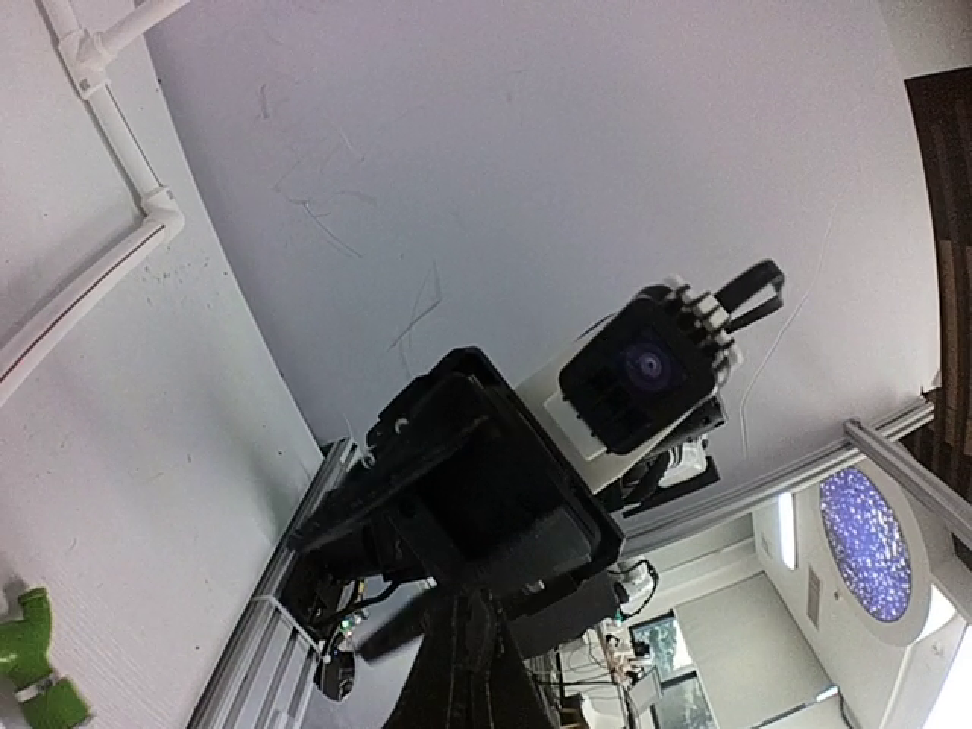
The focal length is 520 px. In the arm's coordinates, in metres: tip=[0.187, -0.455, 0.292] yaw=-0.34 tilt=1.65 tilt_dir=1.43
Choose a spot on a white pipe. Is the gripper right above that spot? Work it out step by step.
White pipe: pixel (55, 319)
Spot straight below the gripper: left of the image
Gap right in the image ≈ -0.144 m (measured parallel to the ground, though from here the point appears right of the landing spot)
Gap up in the image ≈ 0.204 m
Image right, in the arm's axes = (cos(yaw), sin(yaw)) = (cos(-0.34), sin(-0.34)) = (0.943, -0.333)
Image up, in the arm's axes = (-sin(yaw), cos(yaw)) = (0.333, 0.943)
Move = gap right * image right + gap up * image up = -0.144 * (0.943, -0.333) + 0.204 * (0.333, 0.943) = (-0.068, 0.240) m
New position = tip + move = (0.187, -0.455) + (-0.068, 0.240) = (0.119, -0.215) m
Distance to move = sqrt((-0.068)^2 + 0.240^2) = 0.249 m
Lined up (within 0.02 m)? 0.249 >= 0.02, so no
